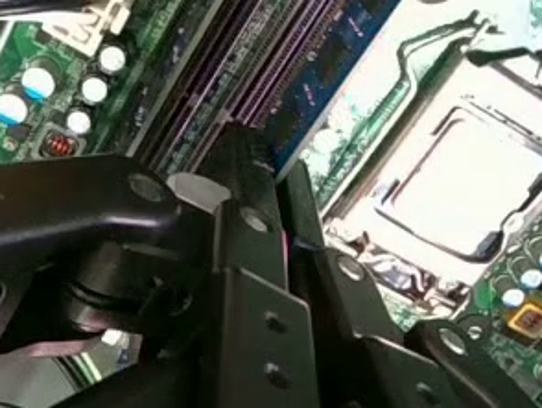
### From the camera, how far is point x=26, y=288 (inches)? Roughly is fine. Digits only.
4

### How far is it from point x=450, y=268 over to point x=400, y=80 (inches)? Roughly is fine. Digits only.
2

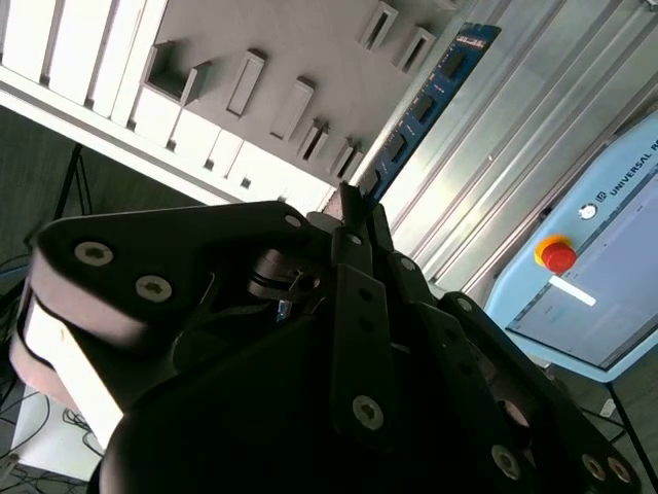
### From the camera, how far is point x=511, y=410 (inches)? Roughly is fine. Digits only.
4

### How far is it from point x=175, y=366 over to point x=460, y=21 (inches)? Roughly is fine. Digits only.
14

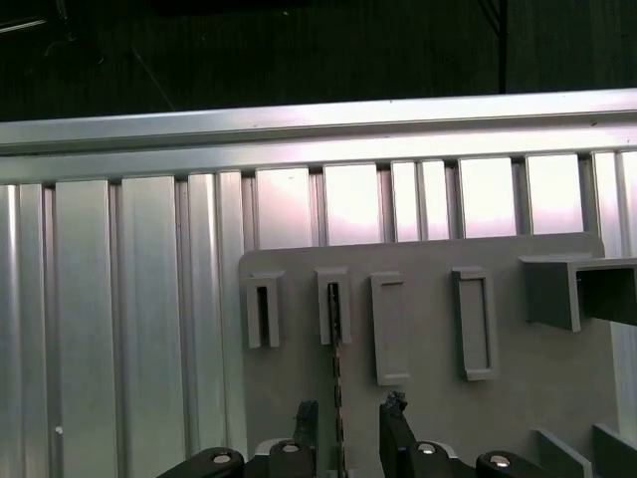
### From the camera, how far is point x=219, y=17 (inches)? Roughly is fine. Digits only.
42

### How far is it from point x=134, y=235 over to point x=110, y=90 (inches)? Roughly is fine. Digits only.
41

